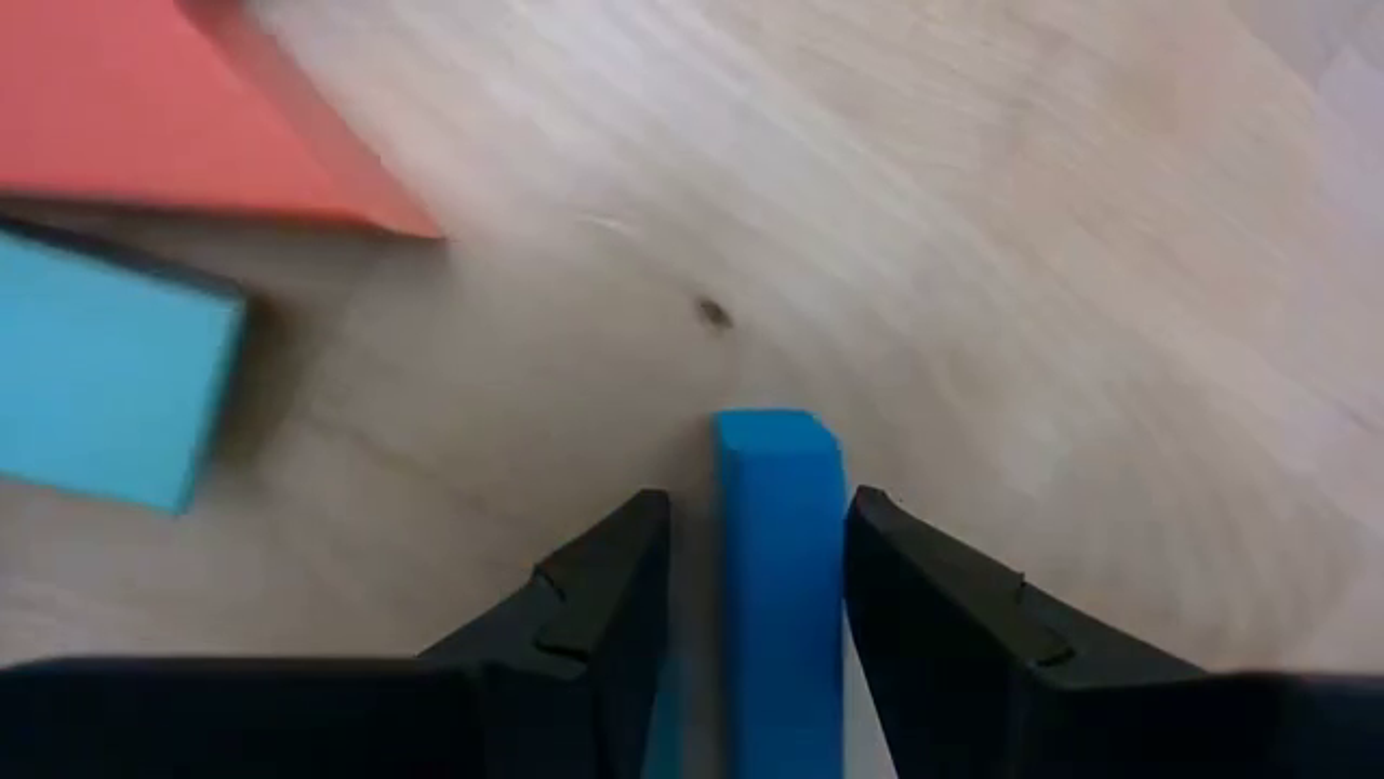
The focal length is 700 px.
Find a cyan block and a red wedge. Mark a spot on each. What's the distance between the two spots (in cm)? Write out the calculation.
Cyan block: pixel (98, 371), depth ≈ 8.6 cm
Red wedge: pixel (195, 109), depth ≈ 7.2 cm
Offset across the image ≈ 3.5 cm
Depth offset = 8.6 - 7.2 = 1.4 cm
Distance = √(offset across the image² + depth offset²) = √(3.5² + 1.4²) = 3.8 cm
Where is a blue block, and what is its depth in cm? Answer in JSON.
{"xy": [781, 565], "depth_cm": 9.2}
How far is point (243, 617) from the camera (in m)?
0.11
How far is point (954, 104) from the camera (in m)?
0.11
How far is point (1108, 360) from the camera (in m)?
0.12
